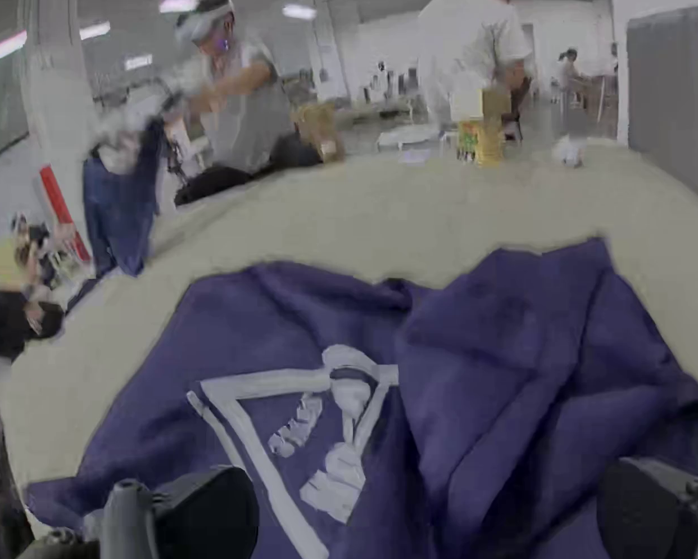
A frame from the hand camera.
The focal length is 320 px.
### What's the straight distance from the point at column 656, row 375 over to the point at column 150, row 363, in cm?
52.1 cm

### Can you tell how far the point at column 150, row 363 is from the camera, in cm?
36.7 cm

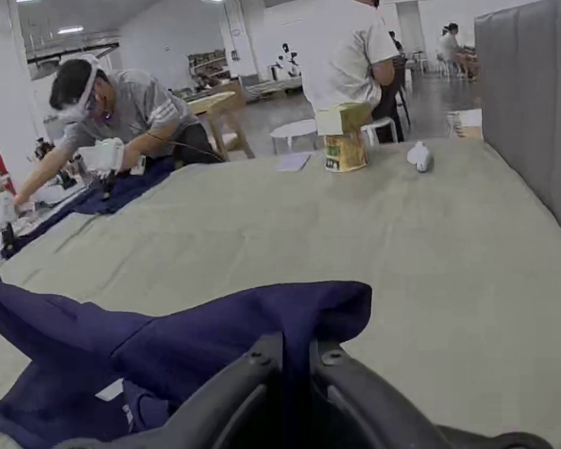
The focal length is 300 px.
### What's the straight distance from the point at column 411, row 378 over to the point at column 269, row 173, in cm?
74.1 cm

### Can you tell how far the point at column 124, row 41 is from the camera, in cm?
860.1 cm

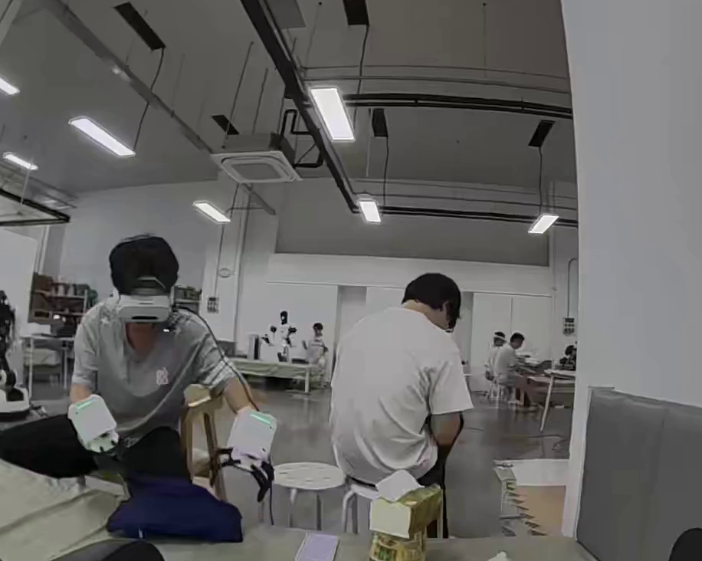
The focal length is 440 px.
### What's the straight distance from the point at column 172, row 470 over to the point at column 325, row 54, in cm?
656.4 cm

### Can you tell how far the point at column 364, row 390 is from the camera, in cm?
131.7 cm

